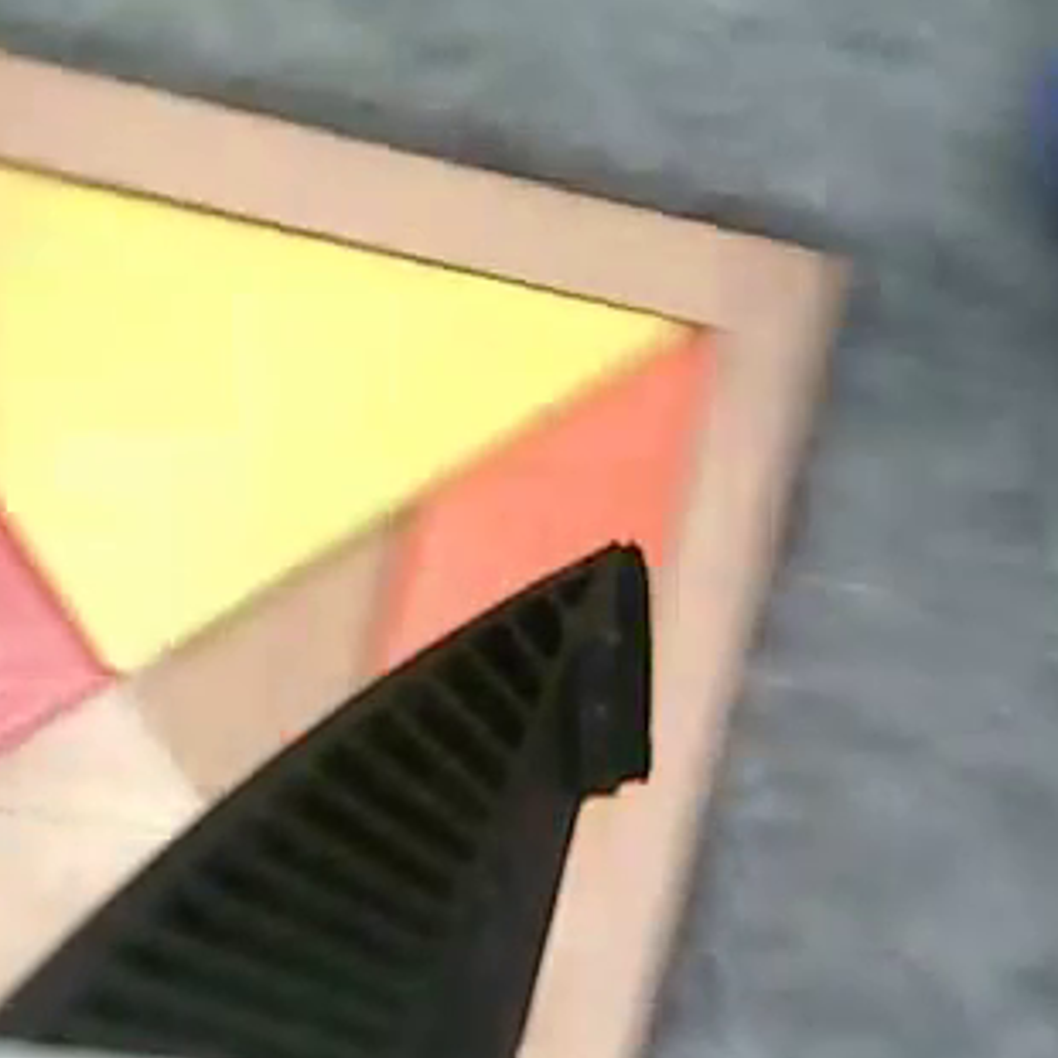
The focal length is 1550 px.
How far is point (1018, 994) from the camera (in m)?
0.179
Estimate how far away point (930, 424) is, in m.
0.173
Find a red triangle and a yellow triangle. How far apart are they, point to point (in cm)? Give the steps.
Red triangle: at (592, 476), depth ~ 16.5 cm
Yellow triangle: at (189, 397), depth ~ 16.4 cm
Difference in the image plane ~ 4.3 cm
Depth difference = 16.5 - 16.4 = 0.1 cm
Distance = sqrt(difference in the image plane**2 + depth difference**2) = sqrt(4.3**2 + 0.1**2) = 4.3 cm
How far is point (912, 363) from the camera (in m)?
0.172
